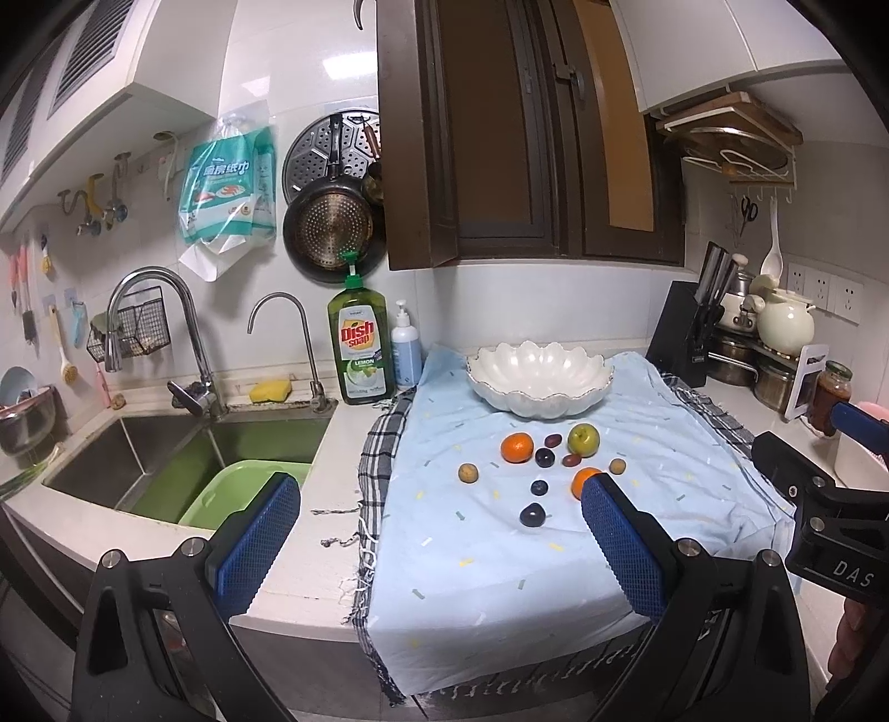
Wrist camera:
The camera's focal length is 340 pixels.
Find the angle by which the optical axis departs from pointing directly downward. approximately 70 degrees
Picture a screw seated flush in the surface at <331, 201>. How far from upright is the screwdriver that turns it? approximately 89 degrees
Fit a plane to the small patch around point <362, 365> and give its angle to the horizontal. approximately 89 degrees
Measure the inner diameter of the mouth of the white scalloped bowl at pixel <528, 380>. approximately 0.266 metres
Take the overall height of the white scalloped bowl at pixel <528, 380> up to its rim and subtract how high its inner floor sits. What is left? approximately 0.060 metres
